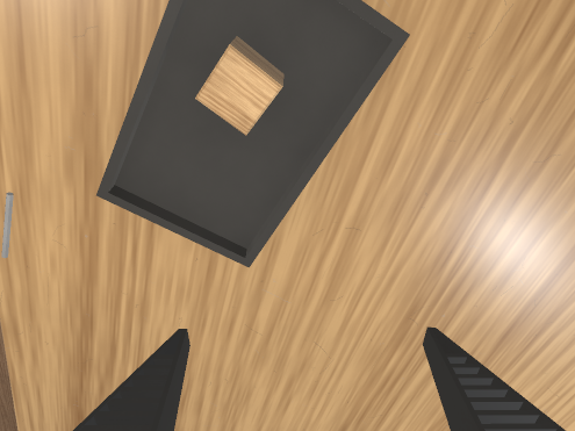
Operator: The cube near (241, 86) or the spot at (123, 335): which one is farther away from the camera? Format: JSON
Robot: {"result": "spot at (123, 335)"}
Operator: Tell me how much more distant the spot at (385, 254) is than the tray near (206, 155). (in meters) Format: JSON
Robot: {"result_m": 0.045}
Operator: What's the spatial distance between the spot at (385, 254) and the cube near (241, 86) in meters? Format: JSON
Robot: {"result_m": 0.177}
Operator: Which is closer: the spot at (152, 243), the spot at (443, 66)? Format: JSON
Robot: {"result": "spot at (443, 66)"}
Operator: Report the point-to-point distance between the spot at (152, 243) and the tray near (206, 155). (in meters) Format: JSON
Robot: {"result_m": 0.092}
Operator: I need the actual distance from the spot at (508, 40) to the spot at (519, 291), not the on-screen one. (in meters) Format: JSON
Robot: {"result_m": 0.202}
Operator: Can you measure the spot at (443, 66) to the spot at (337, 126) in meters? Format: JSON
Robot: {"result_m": 0.072}
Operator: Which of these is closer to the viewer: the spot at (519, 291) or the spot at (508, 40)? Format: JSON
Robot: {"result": "spot at (508, 40)"}
